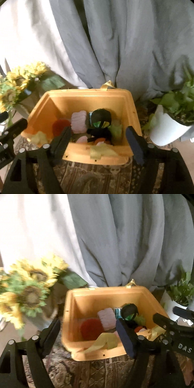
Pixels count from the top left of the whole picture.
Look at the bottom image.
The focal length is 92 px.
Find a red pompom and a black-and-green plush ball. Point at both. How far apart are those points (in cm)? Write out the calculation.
Red pompom: pixel (90, 328), depth ≈ 27.9 cm
Black-and-green plush ball: pixel (130, 311), depth ≈ 27.3 cm
Offset in the image plane ≈ 13.9 cm
Depth offset = 27.9 - 27.3 = 0.6 cm
Distance = √(offset in the image plane² + depth offset²) = √(13.9² + 0.6²) = 13.9 cm
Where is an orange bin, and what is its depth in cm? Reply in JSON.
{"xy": [72, 313], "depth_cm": 23.8}
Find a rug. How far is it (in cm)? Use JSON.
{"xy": [89, 373], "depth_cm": 20.4}
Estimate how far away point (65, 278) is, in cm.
29.7
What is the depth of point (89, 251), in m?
0.34
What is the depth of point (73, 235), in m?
0.32
